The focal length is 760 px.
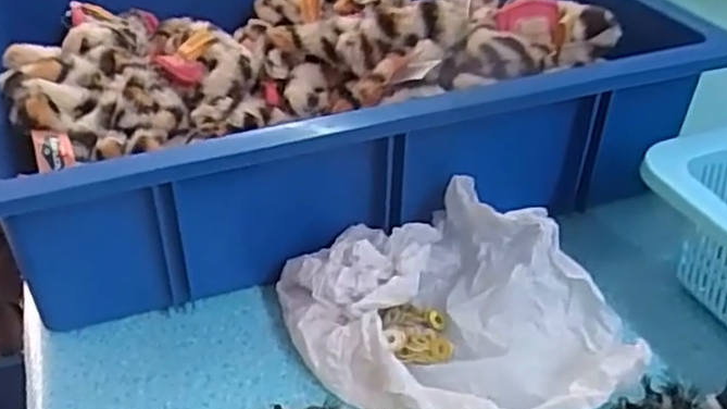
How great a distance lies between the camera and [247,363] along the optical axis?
405 mm

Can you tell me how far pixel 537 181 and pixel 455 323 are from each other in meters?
0.130

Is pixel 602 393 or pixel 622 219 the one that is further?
pixel 622 219

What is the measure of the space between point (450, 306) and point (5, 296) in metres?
0.725

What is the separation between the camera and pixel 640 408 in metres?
0.385

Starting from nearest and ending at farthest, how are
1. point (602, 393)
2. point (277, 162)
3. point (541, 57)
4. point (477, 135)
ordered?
point (602, 393) < point (277, 162) < point (477, 135) < point (541, 57)

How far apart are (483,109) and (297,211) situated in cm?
11.6

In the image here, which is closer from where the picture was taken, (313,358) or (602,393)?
(602,393)

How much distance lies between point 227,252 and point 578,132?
225 mm

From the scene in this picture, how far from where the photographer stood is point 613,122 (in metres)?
0.488

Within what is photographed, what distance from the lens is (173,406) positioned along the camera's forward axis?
1.256ft

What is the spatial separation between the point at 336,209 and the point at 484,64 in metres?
0.137

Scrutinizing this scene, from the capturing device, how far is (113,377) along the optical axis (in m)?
0.394

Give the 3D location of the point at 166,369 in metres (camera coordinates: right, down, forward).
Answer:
(-0.106, 0.089, 0.400)

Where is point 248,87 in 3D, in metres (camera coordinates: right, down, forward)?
(-0.082, -0.083, 0.529)

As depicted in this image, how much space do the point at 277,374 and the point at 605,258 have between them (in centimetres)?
22.5

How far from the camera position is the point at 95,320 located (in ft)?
1.382

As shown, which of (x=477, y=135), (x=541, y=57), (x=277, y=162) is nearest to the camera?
(x=277, y=162)

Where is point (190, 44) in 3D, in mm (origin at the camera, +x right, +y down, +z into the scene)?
(-121, -112, 517)

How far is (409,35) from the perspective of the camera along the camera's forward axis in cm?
49.7

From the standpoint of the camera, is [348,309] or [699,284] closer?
[348,309]

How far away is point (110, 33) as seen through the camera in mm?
512

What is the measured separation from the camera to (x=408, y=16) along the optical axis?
0.494m
